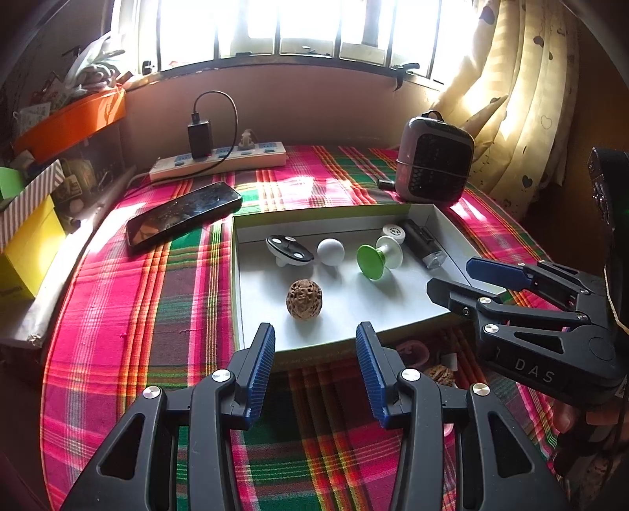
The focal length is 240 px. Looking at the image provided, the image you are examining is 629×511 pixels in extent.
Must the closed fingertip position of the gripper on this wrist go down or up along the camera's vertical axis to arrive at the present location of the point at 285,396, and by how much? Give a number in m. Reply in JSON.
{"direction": "down", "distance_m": 0.053}

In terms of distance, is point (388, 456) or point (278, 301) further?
point (278, 301)

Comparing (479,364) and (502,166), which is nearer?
(479,364)

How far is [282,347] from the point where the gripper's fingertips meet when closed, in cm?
5.4

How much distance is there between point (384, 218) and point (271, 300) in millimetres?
163

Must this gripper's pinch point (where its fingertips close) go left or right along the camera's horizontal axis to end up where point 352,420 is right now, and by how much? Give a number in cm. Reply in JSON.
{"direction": "right", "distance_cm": 2.6}

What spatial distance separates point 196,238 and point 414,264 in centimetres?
24.5

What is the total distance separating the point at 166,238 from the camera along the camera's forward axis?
248 mm

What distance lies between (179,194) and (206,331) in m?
0.257

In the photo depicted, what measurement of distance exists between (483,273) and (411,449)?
0.165 meters

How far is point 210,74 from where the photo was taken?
370 millimetres

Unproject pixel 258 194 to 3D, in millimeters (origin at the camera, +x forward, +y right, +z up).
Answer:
(323, -79, 101)

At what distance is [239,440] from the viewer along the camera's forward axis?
4.79 inches

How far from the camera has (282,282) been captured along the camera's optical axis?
21.6 centimetres

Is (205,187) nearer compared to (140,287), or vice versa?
(140,287)

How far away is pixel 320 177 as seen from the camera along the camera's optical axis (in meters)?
0.378

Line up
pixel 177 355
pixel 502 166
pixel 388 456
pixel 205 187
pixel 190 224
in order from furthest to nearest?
pixel 502 166, pixel 205 187, pixel 190 224, pixel 177 355, pixel 388 456

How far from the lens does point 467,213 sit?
349mm

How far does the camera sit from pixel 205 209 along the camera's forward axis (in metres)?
0.276

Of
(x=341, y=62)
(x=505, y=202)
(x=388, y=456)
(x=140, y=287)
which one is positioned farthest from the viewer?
(x=505, y=202)

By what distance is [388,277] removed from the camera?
229 millimetres

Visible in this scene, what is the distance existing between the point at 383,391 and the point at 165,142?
62.5 cm

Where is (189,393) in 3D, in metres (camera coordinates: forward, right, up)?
(0.070, -0.045, -0.046)

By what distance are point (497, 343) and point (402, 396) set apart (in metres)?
0.050

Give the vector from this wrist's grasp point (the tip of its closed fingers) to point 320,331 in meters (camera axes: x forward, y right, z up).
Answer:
(0.054, 0.005, -0.015)

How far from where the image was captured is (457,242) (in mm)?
243

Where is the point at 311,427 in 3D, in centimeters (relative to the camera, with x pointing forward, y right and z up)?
(13.3, -0.2, -10.5)
